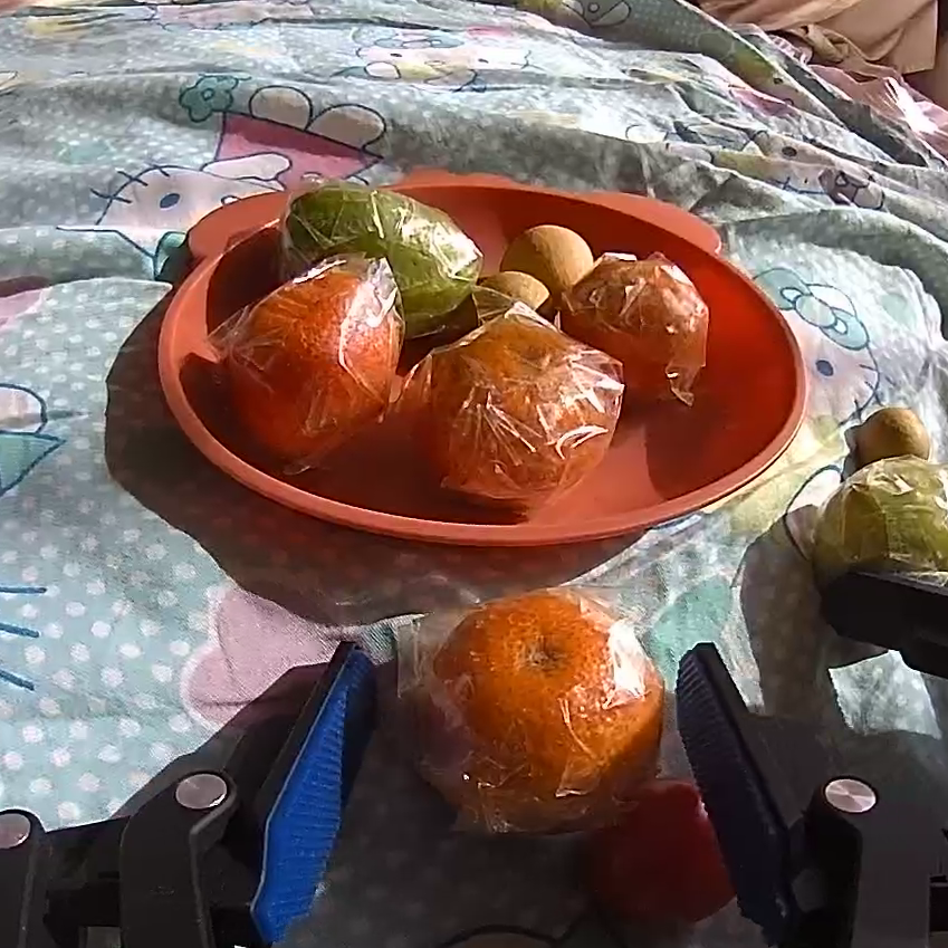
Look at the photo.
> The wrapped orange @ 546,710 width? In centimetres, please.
3.9 centimetres wide.
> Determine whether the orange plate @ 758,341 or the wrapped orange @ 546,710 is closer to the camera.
The wrapped orange is closest.
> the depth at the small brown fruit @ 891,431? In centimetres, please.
Roughly 17.7 centimetres.
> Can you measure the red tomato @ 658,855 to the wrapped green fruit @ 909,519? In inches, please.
That's roughly 3.8 inches.
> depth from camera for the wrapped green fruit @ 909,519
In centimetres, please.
Close to 14.2 centimetres.
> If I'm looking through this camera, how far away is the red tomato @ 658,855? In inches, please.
It's 3.9 inches away.
